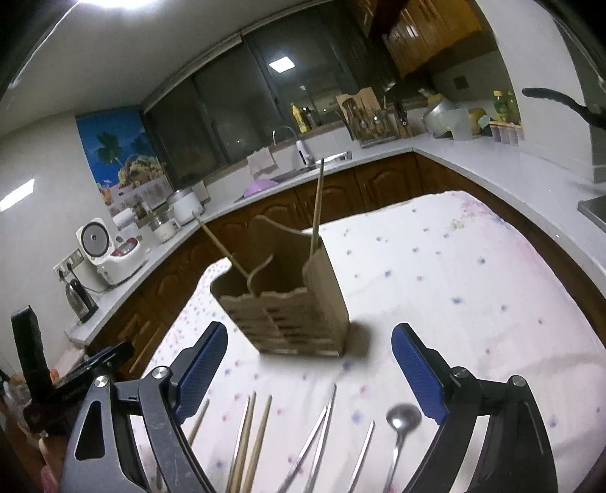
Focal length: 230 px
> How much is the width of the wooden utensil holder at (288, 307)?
17.8 cm wide.
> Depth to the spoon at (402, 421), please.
That's 17.7 cm.
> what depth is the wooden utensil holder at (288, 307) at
Its depth is about 25.6 cm.
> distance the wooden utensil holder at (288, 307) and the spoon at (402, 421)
Close to 17.7 cm.
